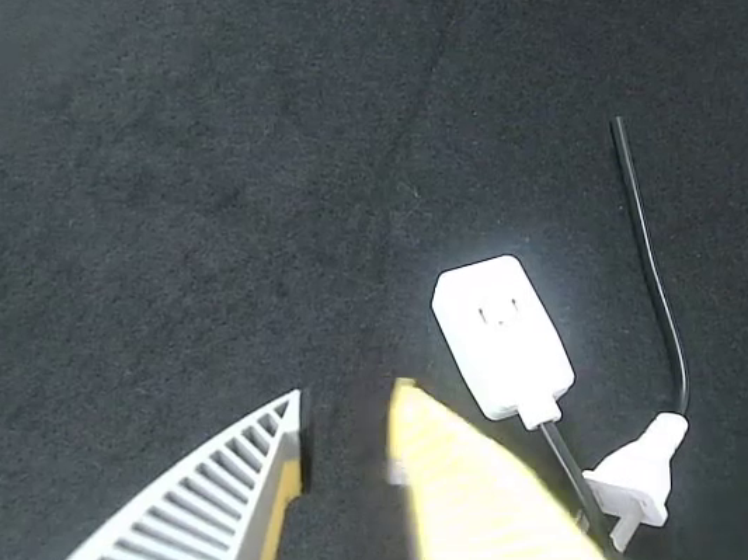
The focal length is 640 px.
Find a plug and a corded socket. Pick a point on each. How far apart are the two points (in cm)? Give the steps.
Plug: pixel (629, 484), depth ≈ 18.4 cm
Corded socket: pixel (498, 330), depth ≈ 20.4 cm
Gap in the image plane ≈ 5.4 cm
Depth gap = 20.4 − 18.4 = 2.0 cm
Straight-line distance = √(gap in the image plane² + depth gap²) = √(5.4² + 2.0²) = 5.8 cm
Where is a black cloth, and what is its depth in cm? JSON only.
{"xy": [195, 191], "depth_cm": 25.2}
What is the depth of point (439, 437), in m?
0.115
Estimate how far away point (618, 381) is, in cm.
21.8
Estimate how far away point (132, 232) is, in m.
0.243
